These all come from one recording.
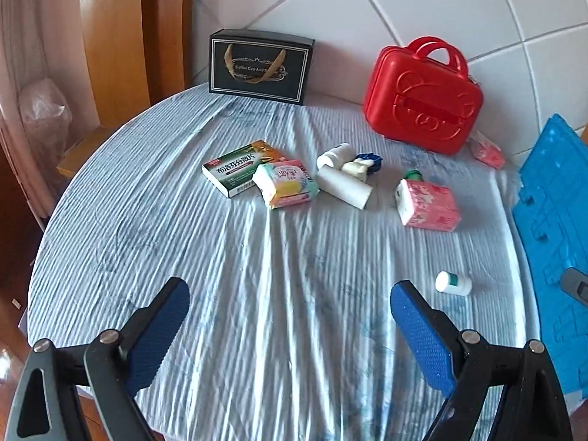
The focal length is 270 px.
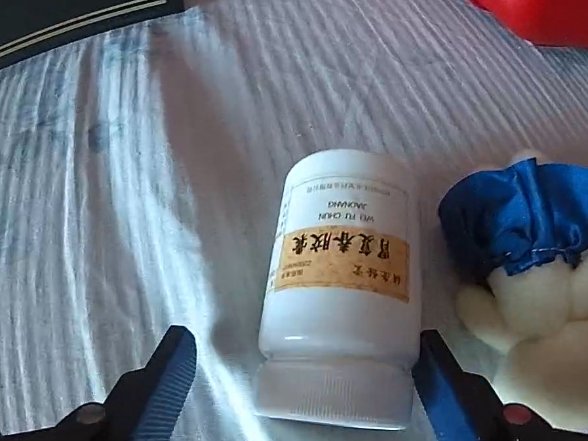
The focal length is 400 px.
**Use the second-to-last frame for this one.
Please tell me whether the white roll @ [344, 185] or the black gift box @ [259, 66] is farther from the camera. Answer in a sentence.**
That's the black gift box.

